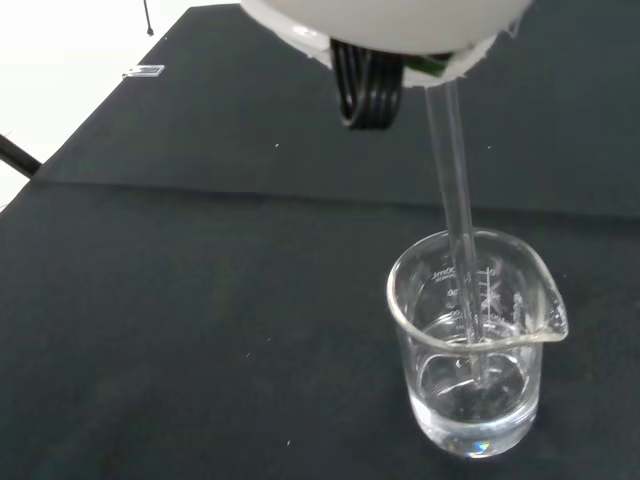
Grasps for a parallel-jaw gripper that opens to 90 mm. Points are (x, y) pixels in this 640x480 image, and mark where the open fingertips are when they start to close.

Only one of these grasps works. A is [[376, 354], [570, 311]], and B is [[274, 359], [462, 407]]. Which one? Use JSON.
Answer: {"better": "A", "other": "finger_hits_object"}

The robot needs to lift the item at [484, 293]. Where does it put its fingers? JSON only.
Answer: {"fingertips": [[374, 325], [579, 324]]}

